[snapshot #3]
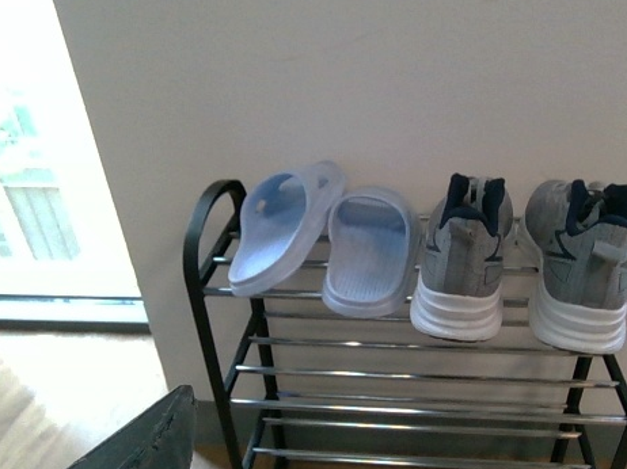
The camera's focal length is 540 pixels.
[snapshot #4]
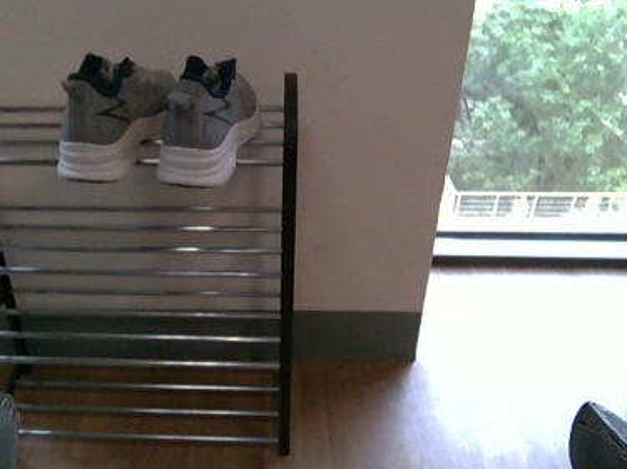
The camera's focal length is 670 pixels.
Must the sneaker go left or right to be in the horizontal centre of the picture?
Right
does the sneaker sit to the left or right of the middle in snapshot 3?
Right
